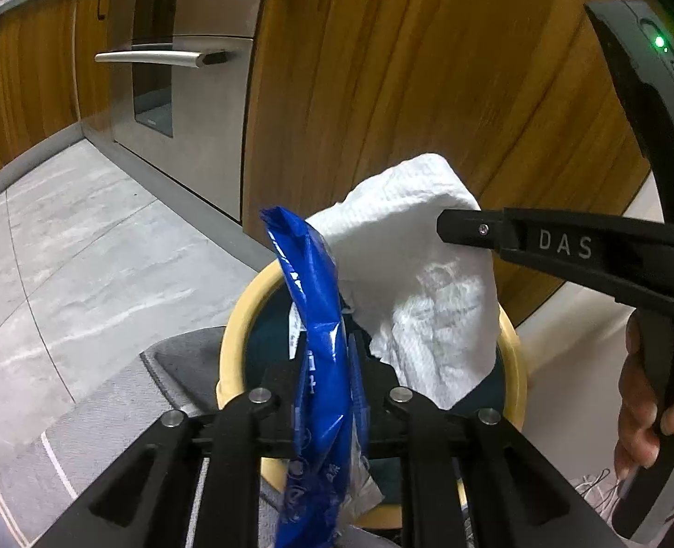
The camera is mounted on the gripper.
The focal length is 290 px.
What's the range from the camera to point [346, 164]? Looks like 30.3 cm.
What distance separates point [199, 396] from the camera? Point [199, 396] sits about 19.5 cm away.
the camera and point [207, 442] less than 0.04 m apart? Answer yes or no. no
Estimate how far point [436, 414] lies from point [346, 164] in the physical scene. Roughly 28.6 cm.
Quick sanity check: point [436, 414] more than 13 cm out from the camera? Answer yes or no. no
